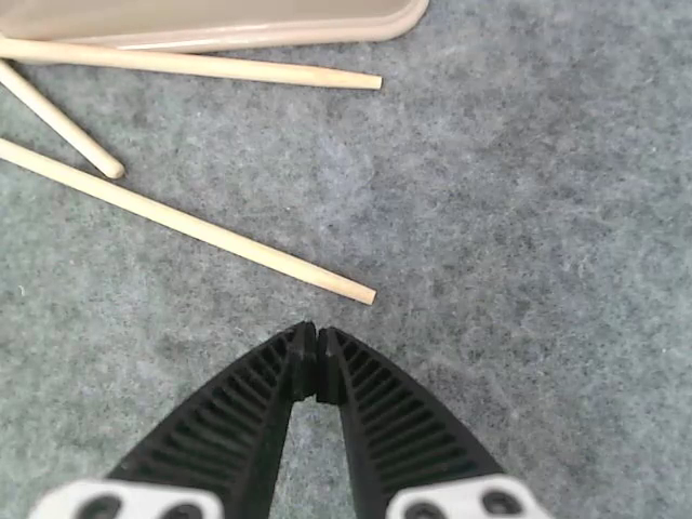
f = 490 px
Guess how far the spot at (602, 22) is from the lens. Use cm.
Estimated at 15.8 cm.
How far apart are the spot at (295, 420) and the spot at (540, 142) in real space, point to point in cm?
~11.1 cm
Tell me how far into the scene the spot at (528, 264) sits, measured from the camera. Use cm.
That's 14.5 cm.
